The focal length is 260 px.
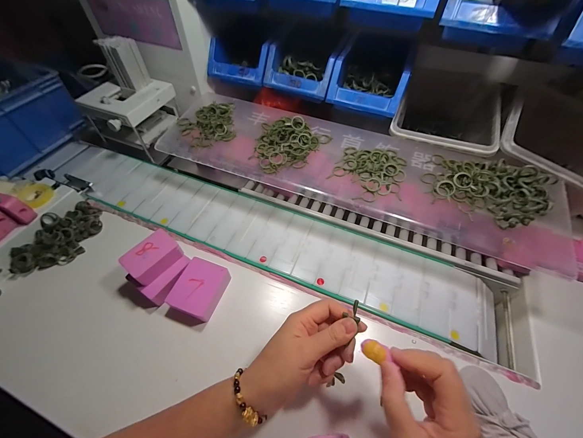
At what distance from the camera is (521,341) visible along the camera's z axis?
36.0 cm

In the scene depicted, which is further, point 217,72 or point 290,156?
point 217,72

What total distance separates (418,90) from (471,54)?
0.319 feet

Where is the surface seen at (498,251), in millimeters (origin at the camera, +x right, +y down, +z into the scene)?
(328, 52, 404)

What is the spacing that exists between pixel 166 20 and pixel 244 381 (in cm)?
57.1

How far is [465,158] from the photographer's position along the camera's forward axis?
0.393 metres

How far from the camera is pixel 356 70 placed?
0.471m

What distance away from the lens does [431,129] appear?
545mm

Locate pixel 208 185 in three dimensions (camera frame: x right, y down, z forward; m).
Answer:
(-0.162, -0.065, 0.497)

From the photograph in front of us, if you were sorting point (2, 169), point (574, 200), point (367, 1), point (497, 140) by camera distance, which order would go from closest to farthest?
point (367, 1), point (497, 140), point (574, 200), point (2, 169)

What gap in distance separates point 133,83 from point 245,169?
307 millimetres

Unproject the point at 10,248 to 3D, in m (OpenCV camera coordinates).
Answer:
(-0.417, 0.044, 0.378)

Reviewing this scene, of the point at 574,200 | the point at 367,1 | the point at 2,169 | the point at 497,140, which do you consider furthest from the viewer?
the point at 2,169

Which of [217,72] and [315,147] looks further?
[217,72]

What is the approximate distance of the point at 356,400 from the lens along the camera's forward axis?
305mm

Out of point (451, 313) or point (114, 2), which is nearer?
point (451, 313)

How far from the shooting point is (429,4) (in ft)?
1.043

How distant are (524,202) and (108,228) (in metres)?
0.637

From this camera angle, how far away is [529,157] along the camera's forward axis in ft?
1.213

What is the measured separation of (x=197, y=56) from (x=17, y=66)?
0.380 metres

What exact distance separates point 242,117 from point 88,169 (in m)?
0.344

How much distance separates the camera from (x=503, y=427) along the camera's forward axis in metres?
0.259

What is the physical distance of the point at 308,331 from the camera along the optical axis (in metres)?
0.267
